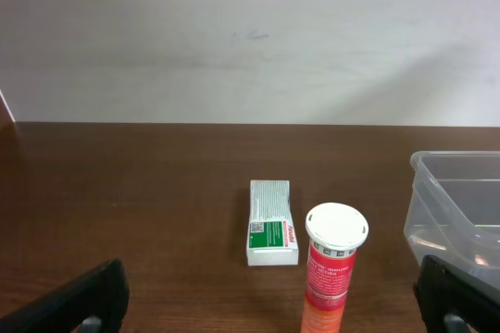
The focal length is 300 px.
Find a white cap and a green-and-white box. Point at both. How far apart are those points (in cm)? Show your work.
White cap: pixel (336, 225), depth ≈ 16.2 cm
Green-and-white box: pixel (272, 248), depth ≈ 29.4 cm
Gap across the image ≈ 6.0 cm
Depth gap = 29.4 - 16.2 = 13.2 cm
Straight-line distance = sqrt(gap across the image^2 + depth gap^2) = sqrt(6.0^2 + 13.2^2) = 14.5 cm
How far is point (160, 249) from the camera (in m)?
0.327
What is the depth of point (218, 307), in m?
0.268
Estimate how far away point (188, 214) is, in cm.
37.8
